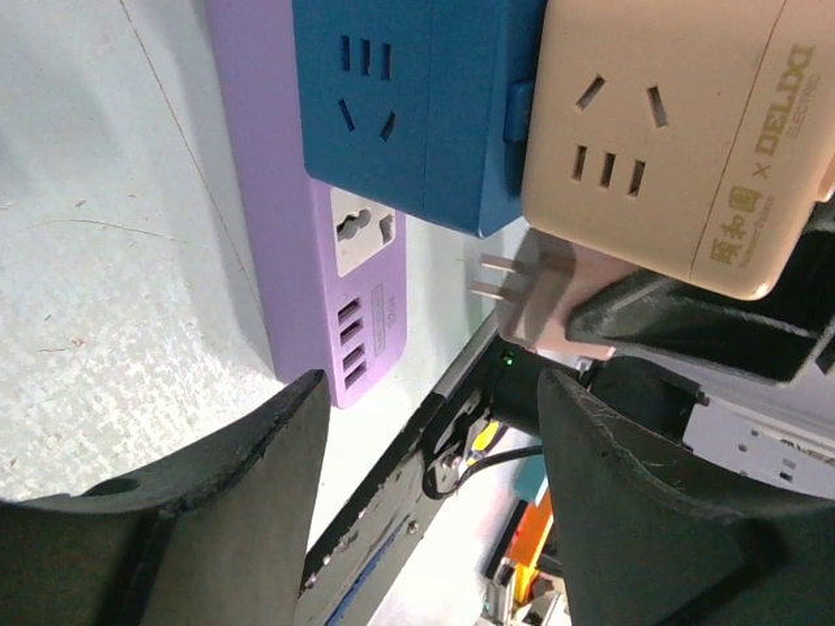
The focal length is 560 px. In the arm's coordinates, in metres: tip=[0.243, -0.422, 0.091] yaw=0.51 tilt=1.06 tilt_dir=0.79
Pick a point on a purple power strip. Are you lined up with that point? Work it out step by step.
Purple power strip: at (335, 318)
Going straight down, the gripper lands at: (216, 292)
Gap right in the image ≈ 0.021 m
Gap up in the image ≈ -0.013 m
Image right, in the arm's axes = (cos(yaw), sin(yaw)) = (cos(0.51), sin(0.51)) = (0.873, 0.488)
Image up, in the arm's axes = (-sin(yaw), cos(yaw)) = (-0.488, 0.873)
Move = gap right × image right + gap up × image up = 0.021 × (0.873, 0.488) + (-0.013) × (-0.488, 0.873) = (0.025, -0.001) m
New position = tip + move = (0.243, -0.422) + (0.025, -0.001) = (0.268, -0.423) m
Length of the move = √(0.025² + (-0.001)²) = 0.025 m
Lined up (within 0.02 m)? 0.025 ≥ 0.02, so no
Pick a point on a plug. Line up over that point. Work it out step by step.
Plug: at (701, 91)
Going straight down, the gripper lands at: (216, 292)
Gap right in the image ≈ 0.020 m
Gap up in the image ≈ 0.076 m
Image right, in the arm's axes = (cos(yaw), sin(yaw)) = (cos(0.51), sin(0.51)) = (0.873, 0.488)
Image up, in the arm's axes = (-sin(yaw), cos(yaw)) = (-0.488, 0.873)
Move = gap right × image right + gap up × image up = 0.020 × (0.873, 0.488) + 0.076 × (-0.488, 0.873) = (-0.020, 0.076) m
New position = tip + move = (0.243, -0.422) + (-0.020, 0.076) = (0.223, -0.346) m
Length of the move = √((-0.020)² + 0.076²) = 0.079 m
Lined up to begin with (within 0.02 m)? 0.079 ≥ 0.02, so no
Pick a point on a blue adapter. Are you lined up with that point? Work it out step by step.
Blue adapter: at (412, 65)
Going straight down, the gripper lands at: (216, 292)
Gap right in the image ≈ 0.016 m
Gap up in the image ≈ 0.075 m
Image right, in the arm's axes = (cos(yaw), sin(yaw)) = (cos(0.51), sin(0.51)) = (0.873, 0.488)
Image up, in the arm's axes = (-sin(yaw), cos(yaw)) = (-0.488, 0.873)
Move = gap right × image right + gap up × image up = 0.016 × (0.873, 0.488) + 0.075 × (-0.488, 0.873) = (-0.023, 0.073) m
New position = tip + move = (0.243, -0.422) + (-0.023, 0.073) = (0.220, -0.349) m
Length of the move = √((-0.023)² + 0.073²) = 0.077 m
Lined up (within 0.02 m)? 0.077 ≥ 0.02, so no
